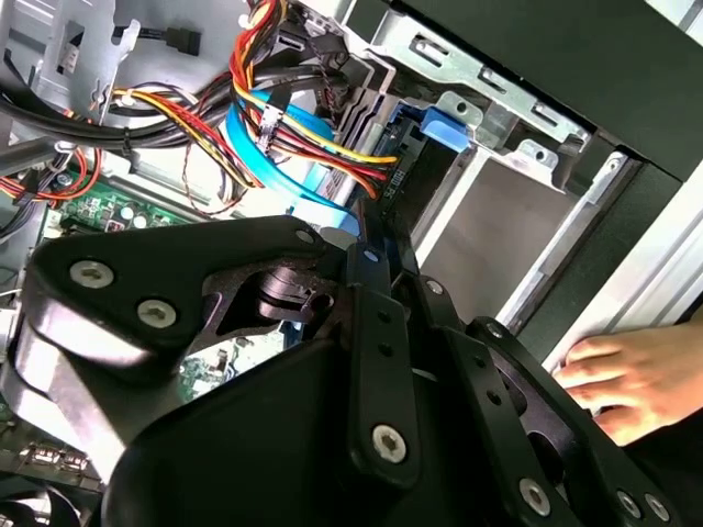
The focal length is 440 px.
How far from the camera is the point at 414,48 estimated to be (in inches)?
5.17

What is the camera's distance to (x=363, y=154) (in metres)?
0.163

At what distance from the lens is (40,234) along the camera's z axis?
29.2 centimetres

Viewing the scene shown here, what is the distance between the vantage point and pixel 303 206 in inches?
6.20

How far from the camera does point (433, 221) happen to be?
171mm

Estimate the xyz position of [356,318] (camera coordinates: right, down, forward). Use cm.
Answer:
(0.1, 1.2, 8.9)

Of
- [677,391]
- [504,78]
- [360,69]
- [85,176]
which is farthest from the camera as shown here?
[677,391]

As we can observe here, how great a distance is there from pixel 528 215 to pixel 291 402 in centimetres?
18.1

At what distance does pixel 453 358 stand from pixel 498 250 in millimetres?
154

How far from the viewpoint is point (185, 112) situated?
21.9 centimetres

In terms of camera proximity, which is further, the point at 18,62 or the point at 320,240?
the point at 18,62

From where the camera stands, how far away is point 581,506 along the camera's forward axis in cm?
8.3

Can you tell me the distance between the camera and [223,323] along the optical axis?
0.102 m

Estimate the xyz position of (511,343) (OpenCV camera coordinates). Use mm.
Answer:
(45, 23, 120)

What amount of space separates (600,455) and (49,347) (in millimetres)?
104

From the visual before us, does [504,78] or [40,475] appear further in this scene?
[40,475]

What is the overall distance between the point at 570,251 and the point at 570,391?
26.8 cm

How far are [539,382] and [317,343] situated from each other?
0.058m

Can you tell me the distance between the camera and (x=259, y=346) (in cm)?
34.5

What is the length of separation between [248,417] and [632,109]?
15.1cm

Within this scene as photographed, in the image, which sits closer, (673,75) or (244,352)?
(673,75)

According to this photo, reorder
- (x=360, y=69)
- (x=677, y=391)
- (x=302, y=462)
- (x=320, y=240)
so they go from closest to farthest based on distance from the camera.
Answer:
(x=302, y=462) < (x=320, y=240) < (x=360, y=69) < (x=677, y=391)

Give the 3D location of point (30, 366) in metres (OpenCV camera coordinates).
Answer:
(-0.054, 0.018, 0.073)
